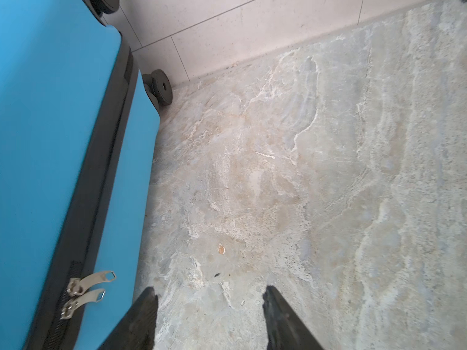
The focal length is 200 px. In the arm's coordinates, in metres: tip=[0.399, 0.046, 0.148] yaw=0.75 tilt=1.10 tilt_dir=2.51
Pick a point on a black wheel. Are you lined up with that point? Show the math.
Black wheel: at (164, 86)
Spot straight below the gripper: (251, 314)
Gap right in the picture ≈ -0.107 m
Gap up in the picture ≈ 0.338 m
Picture right, in the arm's axes = (cos(yaw), sin(yaw)) = (cos(0.75), sin(0.75)) = (0.732, 0.682)
Picture up, in the arm's axes = (-sin(yaw), cos(yaw)) = (-0.682, 0.732)
Move = gap right × picture right + gap up × picture up = -0.107 × (0.732, 0.682) + 0.338 × (-0.682, 0.732) = (-0.309, 0.174) m
New position = tip + move = (0.399, 0.046) + (-0.309, 0.174) = (0.090, 0.220) m
Distance to move = √((-0.309)² + 0.174²) = 0.355 m
Lined up (within 0.02 m)? 0.355 ≥ 0.02, so no
